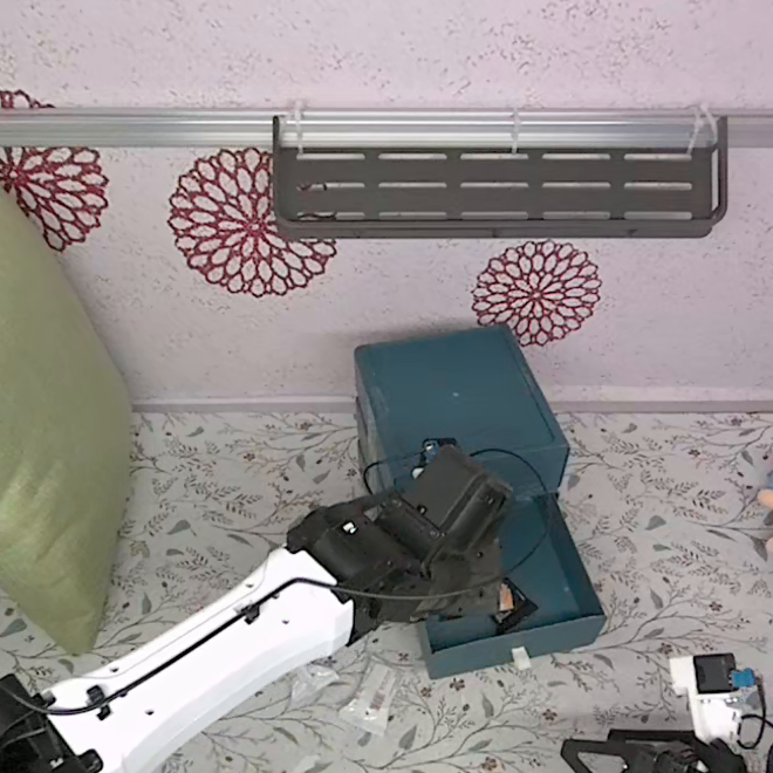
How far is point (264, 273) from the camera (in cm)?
112.4
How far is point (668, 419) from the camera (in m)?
1.239
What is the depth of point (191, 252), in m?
1.094
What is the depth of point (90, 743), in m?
0.449
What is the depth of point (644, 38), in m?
0.903
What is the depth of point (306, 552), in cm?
55.4
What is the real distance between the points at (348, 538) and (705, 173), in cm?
65.4
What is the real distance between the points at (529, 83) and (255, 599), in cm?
69.0
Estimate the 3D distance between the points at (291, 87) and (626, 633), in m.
0.713
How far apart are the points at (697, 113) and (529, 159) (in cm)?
18.4
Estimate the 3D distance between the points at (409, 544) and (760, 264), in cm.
77.2
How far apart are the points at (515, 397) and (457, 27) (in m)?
0.382
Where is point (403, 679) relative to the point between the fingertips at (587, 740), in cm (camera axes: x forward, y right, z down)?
19.3, -15.9, -1.2
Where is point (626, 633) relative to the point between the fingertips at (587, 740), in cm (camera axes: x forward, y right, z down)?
24.3, 10.1, -5.6
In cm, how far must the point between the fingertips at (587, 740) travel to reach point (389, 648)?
28.9
